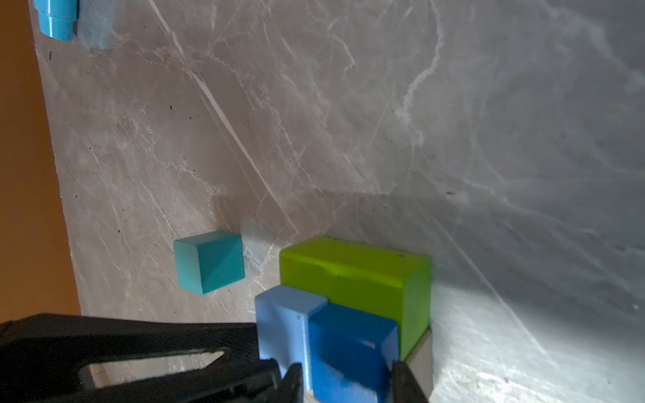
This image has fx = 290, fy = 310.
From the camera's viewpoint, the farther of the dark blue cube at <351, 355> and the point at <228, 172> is the point at <228, 172>.
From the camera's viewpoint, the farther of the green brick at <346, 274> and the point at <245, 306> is the point at <245, 306>.
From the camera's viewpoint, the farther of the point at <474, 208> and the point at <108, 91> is the point at <108, 91>.
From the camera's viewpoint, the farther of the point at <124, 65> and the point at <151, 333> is the point at <124, 65>.
